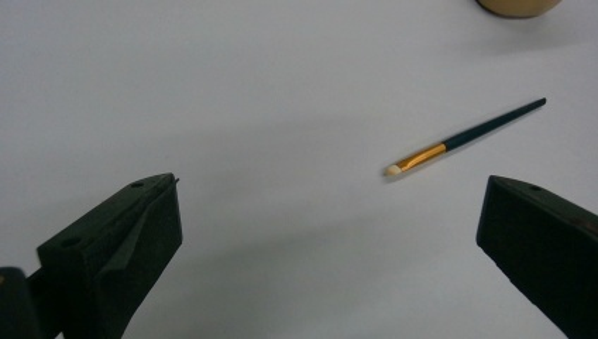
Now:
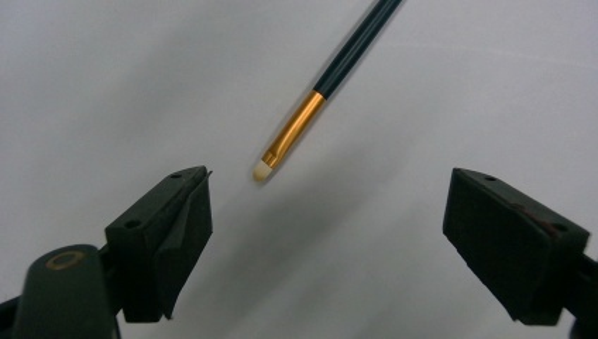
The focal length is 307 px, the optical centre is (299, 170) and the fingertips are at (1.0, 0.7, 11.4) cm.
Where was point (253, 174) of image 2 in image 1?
[384, 171]
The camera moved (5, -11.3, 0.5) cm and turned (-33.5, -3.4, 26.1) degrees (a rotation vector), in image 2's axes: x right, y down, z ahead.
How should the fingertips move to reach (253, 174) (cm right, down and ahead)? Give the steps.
Same point in image 1: (384, 171)
Lens distortion: small
With the camera's turn undone = (384, 171) rotated by (33.5, 3.4, -26.1) degrees = (368, -85)
Parallax in y = -85 - 174 = -259 px
Pixels from centre = -85 - 170 = -255 px
Depth = (focal length × move down - pixels from centre × move ahead) / parallax = (307 × (-11.3) - (-255) × 0.5) / (-259) = (-3469.1 - (-127.5)) / (-259) = -3341.6 / (-259) = 12.9 cm
Right of the camera = (x - centre x) × depth / focal length = (253 - 299) × 12.9 / 307 = -1.9 cm
Down from the camera = (y - centre y) × depth / focal length = (174 - 170) × 12.9 / 307 = 0.2 cm
Offset = (right, down, depth) - fingertips = (-1.9, 0.2, 12.9) - (1.0, 0.7, 11.4) = (-2.9, -0.5, 1.5) cm
Would closing now pinch that exact spot? no
